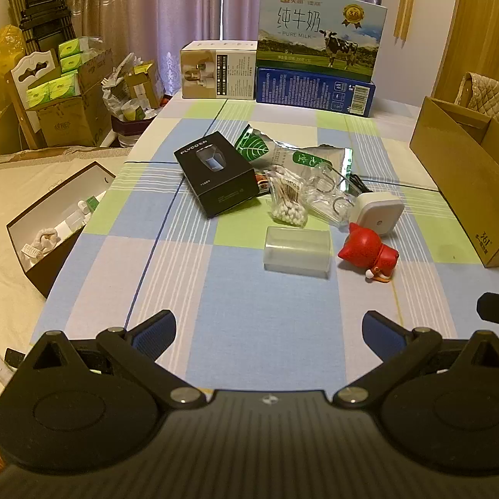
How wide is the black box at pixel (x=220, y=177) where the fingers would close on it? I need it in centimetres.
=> 7.9 centimetres, roughly.
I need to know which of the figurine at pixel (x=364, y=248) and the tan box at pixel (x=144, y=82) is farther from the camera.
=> Looks like the tan box.
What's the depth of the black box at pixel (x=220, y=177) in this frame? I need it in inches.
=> The depth is 13.7 inches.
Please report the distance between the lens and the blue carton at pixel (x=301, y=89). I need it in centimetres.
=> Looks like 59.6 centimetres.
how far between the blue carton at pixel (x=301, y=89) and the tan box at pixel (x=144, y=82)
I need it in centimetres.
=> approx 74.3 centimetres
